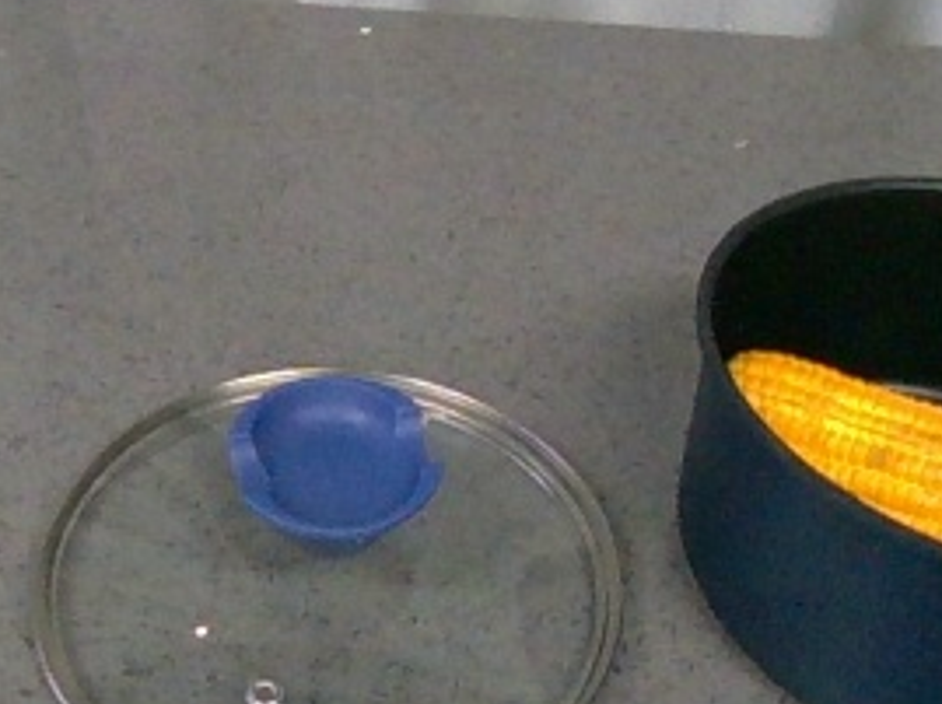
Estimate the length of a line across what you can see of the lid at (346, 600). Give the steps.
Real size ~ 16.6 cm
Edge pixels: (36, 600), (618, 600)
Size in the image = 618 - 36 = 582 px
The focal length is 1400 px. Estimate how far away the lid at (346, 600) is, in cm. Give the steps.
Depth = focal length * real size / size in the image = 1400 * 16.6 / 582 = 39.9 cm
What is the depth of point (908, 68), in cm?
70.4
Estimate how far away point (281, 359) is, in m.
0.499
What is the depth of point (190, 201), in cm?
58.7
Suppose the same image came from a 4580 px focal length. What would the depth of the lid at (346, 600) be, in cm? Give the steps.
Depth = focal length * real size / size in the image = 4580 * 16.6 / 582 = 130.6 cm
